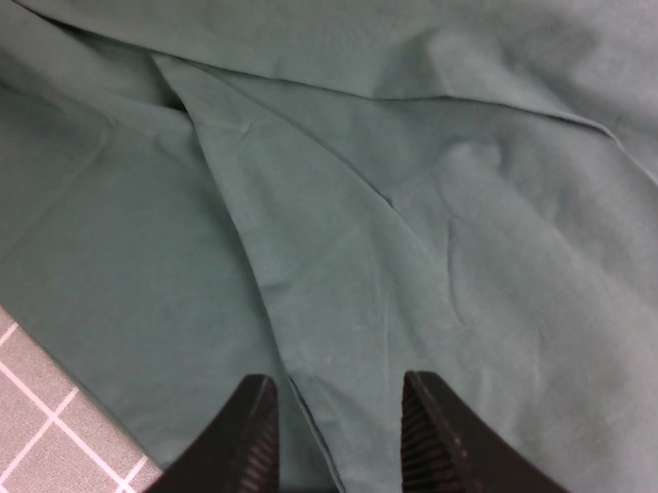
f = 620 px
<question>How far does the camera sit from the spot at (376, 330)? Report lengths in cm. A rough figure will do. Reply in plain English.</question>
<answer>The estimated depth of the spot at (376, 330) from the camera is 28 cm.</answer>
<question>How far does the camera sit from the spot at (585, 127)? Report lengths in cm. A rough figure will do. Reply in plain English.</question>
<answer>The estimated depth of the spot at (585, 127) from the camera is 29 cm.</answer>
<question>How far does the camera sit from the spot at (340, 394)? Report lengths in cm. A rough figure will do. Reply in plain English.</question>
<answer>The estimated depth of the spot at (340, 394) from the camera is 28 cm.</answer>
<question>How far does the camera sit from the spot at (140, 315)? Report lengths in cm. A rough figure will do. Reply in plain English.</question>
<answer>The estimated depth of the spot at (140, 315) from the camera is 30 cm.</answer>
<question>How far does the camera sit from the spot at (25, 285)? Report lengths in cm. A rough figure will do. Reply in plain English.</question>
<answer>The estimated depth of the spot at (25, 285) from the camera is 31 cm.</answer>
<question>How far does the camera sit from the spot at (197, 33)? Report lengths in cm. A rough figure will do. Reply in plain English.</question>
<answer>The estimated depth of the spot at (197, 33) from the camera is 33 cm.</answer>
<question>What distance is the spot at (491, 247) from the camera at? Report lengths in cm. A rough figure will do. Reply in plain English.</question>
<answer>The spot at (491, 247) is at a depth of 29 cm.</answer>
